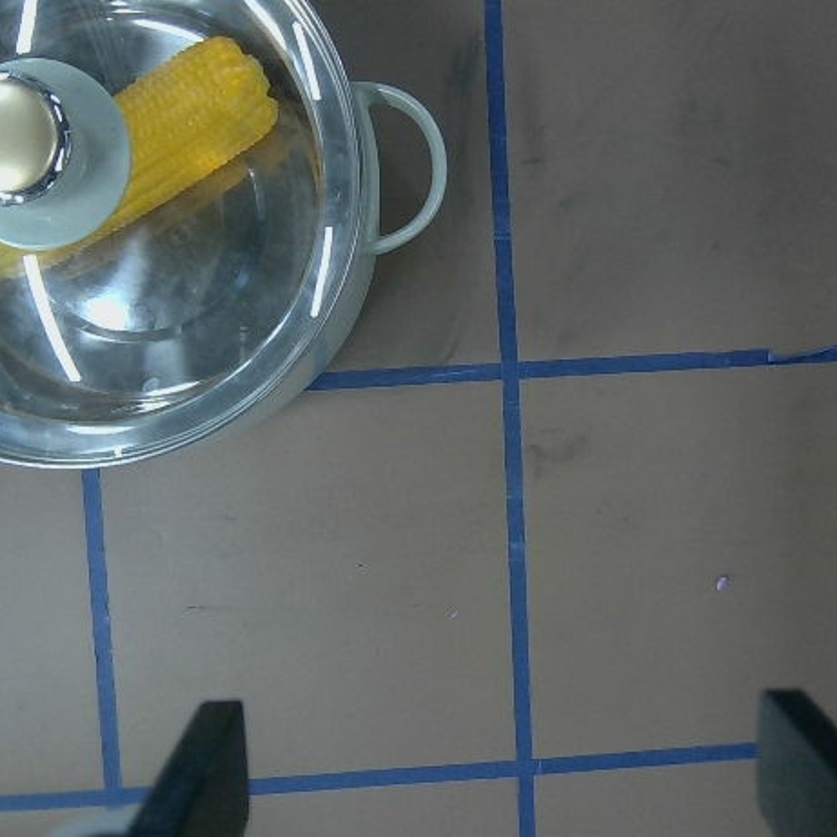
### lateral delta fingertips to the corn at [200, 109]
I need it in millimeters.
119 left

### Gripper needs to go left or right to reach the lid at [164, 284]?
left

### In the image from the wrist camera, what shift lines the gripper up on the pot side handle at [369, 93], in millimeters?
40 left, 171 up

### How far is it, along the gripper's heading, from the fingertips to the pot side handle at [369, 93], in millimeters? Number only.
216

### What is the projected distance from the fingertips to the corn at [200, 109] along the approach direction, in millimeters? Number only.
242

### Along the approach direction, how far is the lid at [164, 284] past the fingertips, in millimeters? Number only.
269

